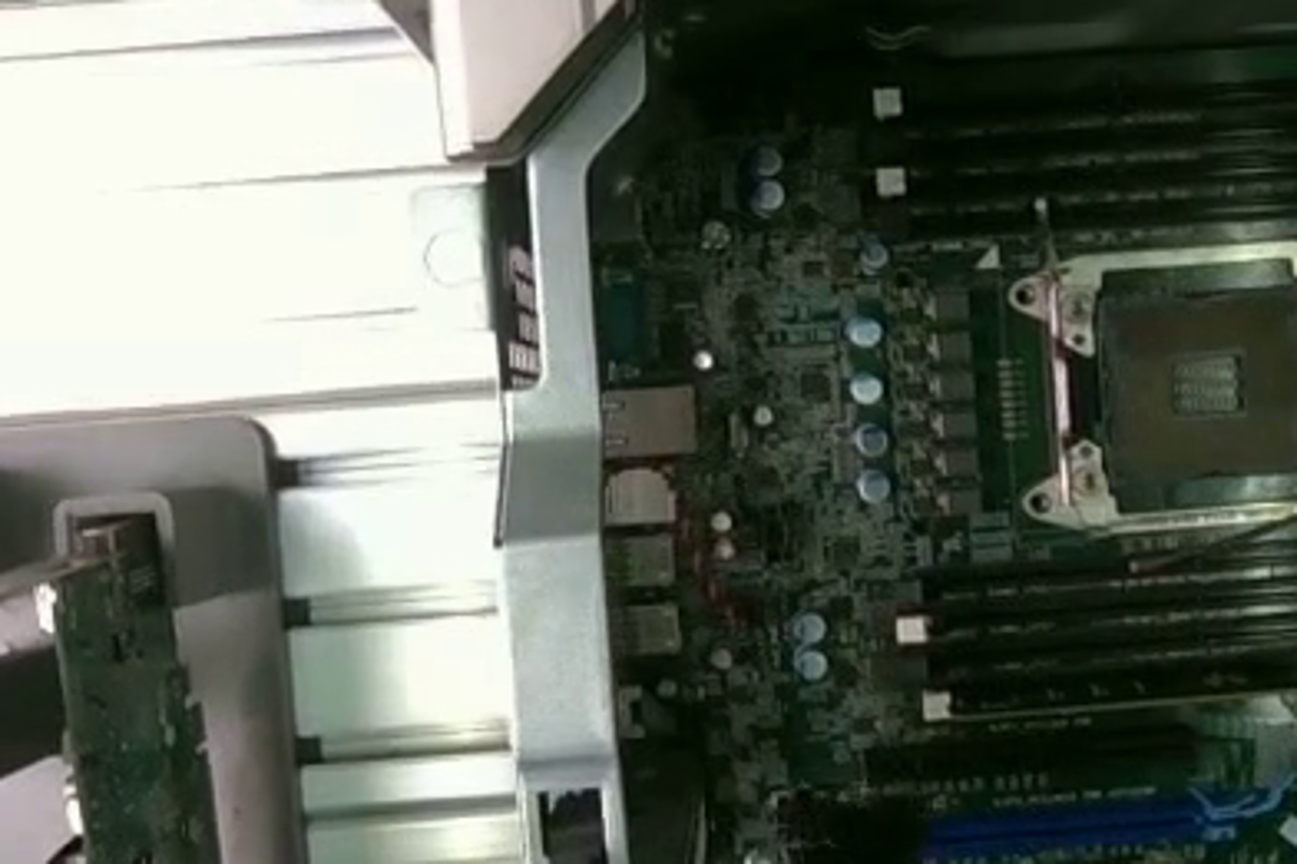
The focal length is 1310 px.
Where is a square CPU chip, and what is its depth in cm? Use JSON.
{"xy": [1209, 365], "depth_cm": 35.2}
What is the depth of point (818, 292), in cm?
35.1
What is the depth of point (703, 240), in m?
0.350
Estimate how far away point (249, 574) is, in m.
0.366
